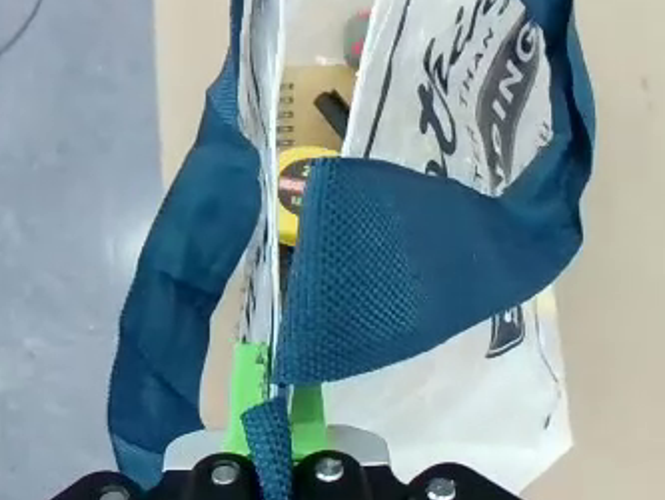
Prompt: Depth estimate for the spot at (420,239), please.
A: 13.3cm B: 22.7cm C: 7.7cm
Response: A

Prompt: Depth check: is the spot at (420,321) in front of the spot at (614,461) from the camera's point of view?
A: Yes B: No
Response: A

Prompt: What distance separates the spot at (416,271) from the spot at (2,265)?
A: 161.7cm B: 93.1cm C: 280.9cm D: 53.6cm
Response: A

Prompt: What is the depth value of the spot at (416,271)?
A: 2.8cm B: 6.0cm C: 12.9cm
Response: C

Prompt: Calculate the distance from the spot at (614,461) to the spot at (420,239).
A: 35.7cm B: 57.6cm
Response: A

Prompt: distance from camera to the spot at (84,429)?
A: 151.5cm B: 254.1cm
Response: A

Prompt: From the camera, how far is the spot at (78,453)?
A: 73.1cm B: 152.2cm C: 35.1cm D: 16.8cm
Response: B

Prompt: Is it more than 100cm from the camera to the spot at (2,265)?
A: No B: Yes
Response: B

